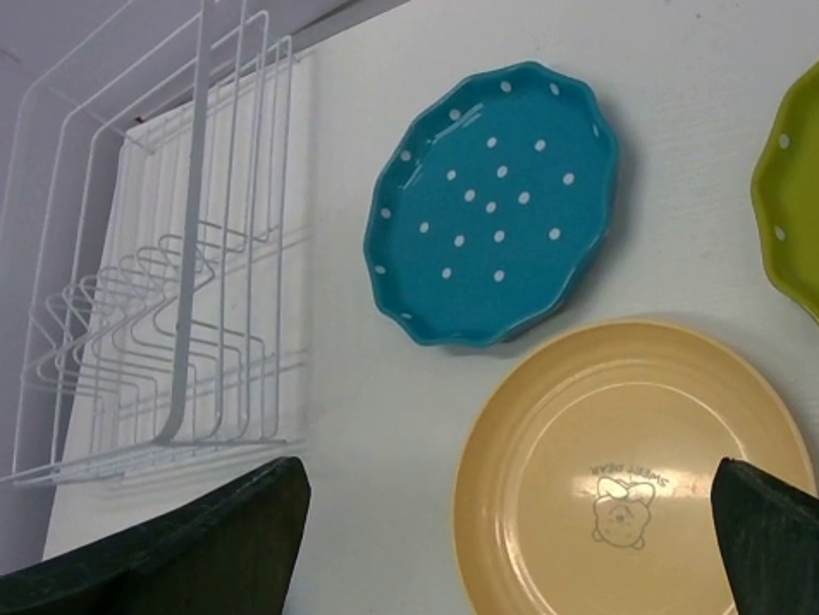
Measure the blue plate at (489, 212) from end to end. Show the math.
Physical span: about 19.0 cm
Opposite edges: (412, 336), (572, 79)
Span in the image = sqrt((572 - 412)^2 + (336 - 79)^2) = 303 px
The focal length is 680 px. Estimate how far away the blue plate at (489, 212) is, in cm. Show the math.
Distance = focal length * physical span / span in the image = 680 * 19.0 / 303 = 42.6 cm
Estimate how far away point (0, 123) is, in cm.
71.8
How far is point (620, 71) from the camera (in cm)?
42.7
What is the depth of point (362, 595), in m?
0.452
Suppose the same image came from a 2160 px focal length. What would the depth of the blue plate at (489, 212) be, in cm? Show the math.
Distance = focal length * physical span / span in the image = 2160 * 19.0 / 303 = 135.4 cm
